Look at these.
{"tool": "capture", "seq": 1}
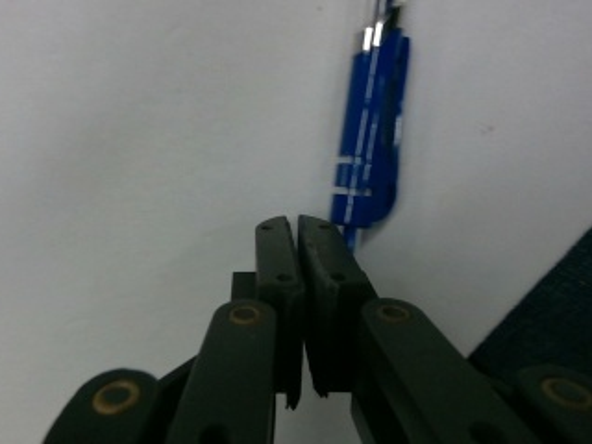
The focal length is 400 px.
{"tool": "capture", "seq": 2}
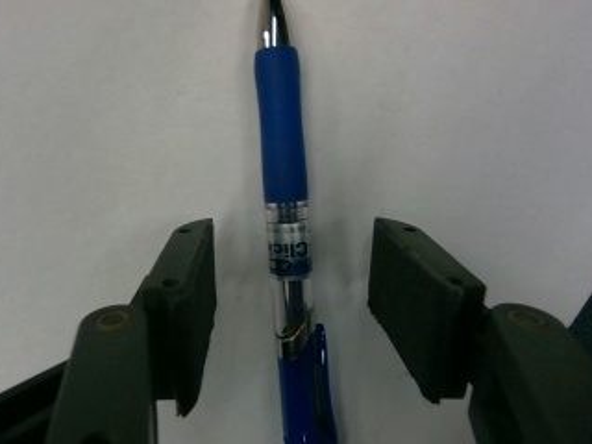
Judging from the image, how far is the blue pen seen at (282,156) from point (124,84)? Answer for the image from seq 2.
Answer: Approximately 50mm.
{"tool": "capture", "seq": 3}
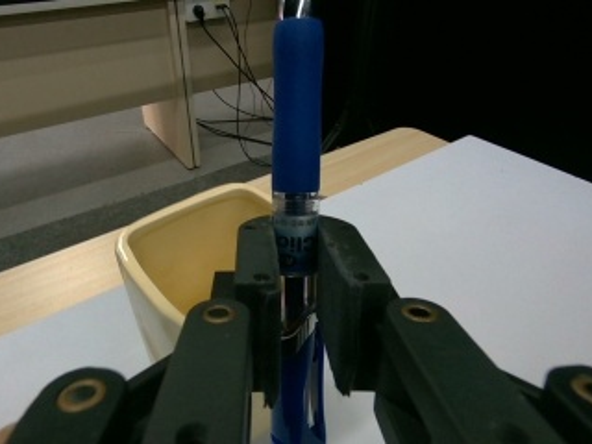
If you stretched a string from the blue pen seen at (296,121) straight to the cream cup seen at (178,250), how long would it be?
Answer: Approximately 151mm.
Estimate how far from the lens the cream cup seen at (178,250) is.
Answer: Approximately 220mm.
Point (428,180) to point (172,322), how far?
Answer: Approximately 374mm.
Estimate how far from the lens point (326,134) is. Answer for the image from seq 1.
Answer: Approximately 113mm.
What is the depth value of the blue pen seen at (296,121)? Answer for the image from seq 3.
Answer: Approximately 89mm.
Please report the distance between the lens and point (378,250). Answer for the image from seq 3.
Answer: Approximately 359mm.
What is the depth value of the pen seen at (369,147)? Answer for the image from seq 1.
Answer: Approximately 107mm.
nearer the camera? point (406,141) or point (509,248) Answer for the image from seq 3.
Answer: Point (509,248).
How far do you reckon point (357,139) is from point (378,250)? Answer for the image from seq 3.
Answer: Approximately 1239mm.
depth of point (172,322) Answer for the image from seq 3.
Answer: Approximately 151mm.
